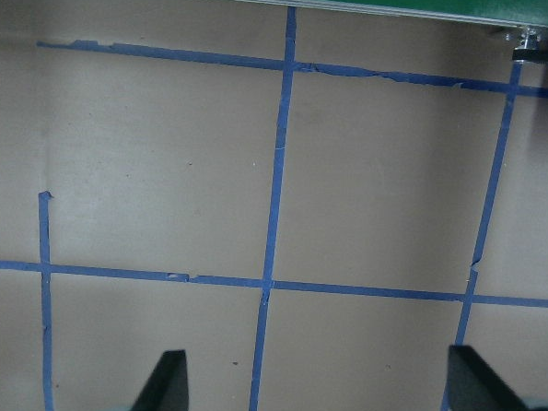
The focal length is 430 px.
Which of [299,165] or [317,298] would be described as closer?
[299,165]

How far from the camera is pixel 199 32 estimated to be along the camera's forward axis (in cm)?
42.4

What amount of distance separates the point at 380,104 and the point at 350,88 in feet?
0.121

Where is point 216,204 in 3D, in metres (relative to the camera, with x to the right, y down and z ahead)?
(-0.062, -0.002, 0.467)

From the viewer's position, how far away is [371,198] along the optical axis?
0.470m

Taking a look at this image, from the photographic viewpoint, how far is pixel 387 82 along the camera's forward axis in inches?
17.33

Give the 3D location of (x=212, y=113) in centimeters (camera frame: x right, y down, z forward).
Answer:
(-6.4, -9.5, 44.4)

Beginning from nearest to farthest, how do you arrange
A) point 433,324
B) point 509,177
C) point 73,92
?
point 73,92 < point 509,177 < point 433,324

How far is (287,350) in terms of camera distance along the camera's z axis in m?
0.512

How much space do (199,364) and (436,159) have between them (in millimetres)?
360

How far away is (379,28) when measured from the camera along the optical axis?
42.7 centimetres

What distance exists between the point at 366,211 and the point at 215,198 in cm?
16.7

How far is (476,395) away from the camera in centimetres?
12.2

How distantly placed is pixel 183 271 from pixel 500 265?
1.197 feet

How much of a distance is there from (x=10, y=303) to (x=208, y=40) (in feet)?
1.201

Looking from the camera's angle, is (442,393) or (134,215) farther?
(442,393)

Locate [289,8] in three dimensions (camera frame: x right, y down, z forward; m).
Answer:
(0.015, -0.194, 0.420)

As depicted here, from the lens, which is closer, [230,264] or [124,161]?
[124,161]

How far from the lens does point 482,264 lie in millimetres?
492

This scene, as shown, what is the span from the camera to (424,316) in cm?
50.6

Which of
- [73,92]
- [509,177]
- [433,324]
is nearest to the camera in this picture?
[73,92]

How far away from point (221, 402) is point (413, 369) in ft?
0.780

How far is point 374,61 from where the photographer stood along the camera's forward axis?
1.426 feet
